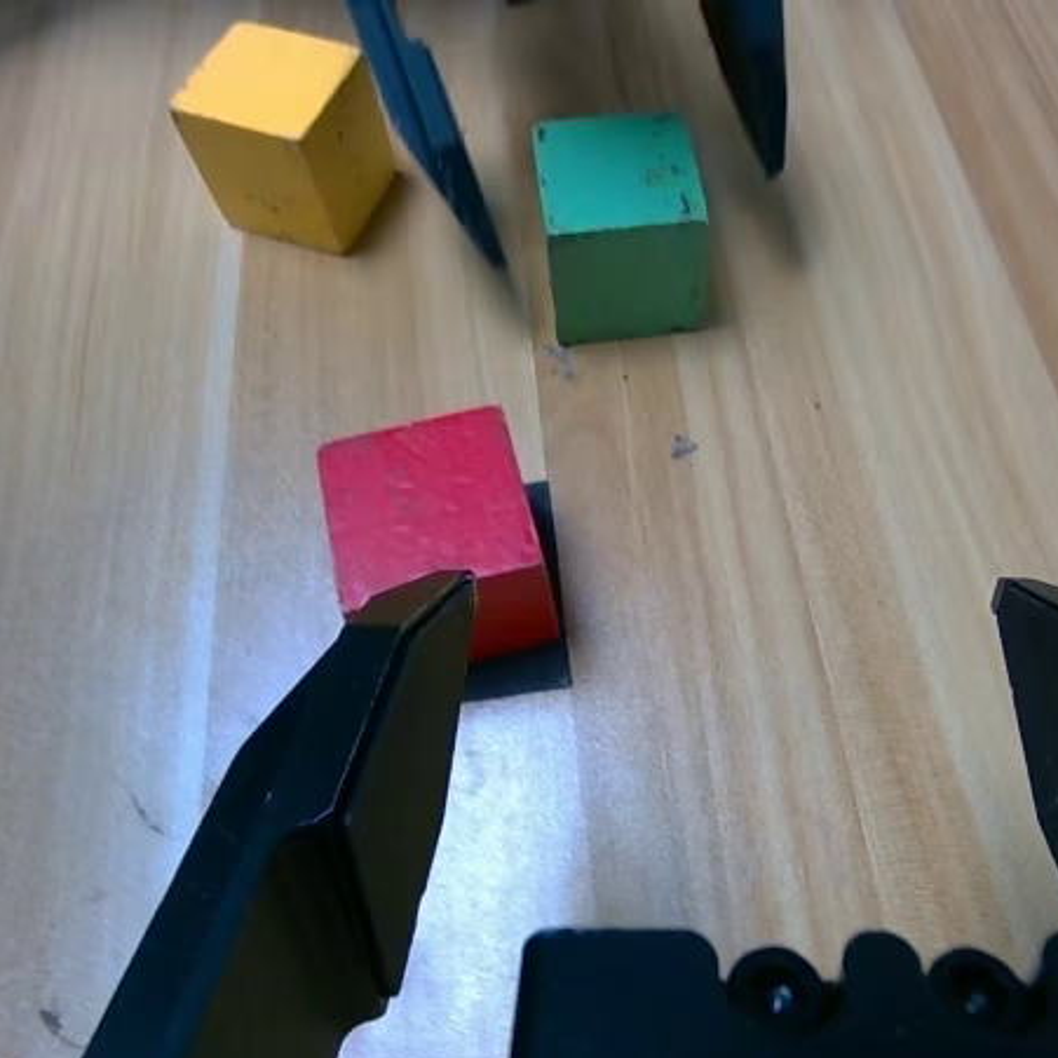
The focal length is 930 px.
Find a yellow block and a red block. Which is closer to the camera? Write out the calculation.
Yellow block: pixel (287, 132), depth: about 23.9 cm
Red block: pixel (435, 529), depth: about 18.5 cm
Compare the depths: 18.5 < 23.9
Answer: red block
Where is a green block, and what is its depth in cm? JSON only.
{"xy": [618, 216], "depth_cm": 22.8}
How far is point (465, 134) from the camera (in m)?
0.299
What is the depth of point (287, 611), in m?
0.219
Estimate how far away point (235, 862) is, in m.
0.074
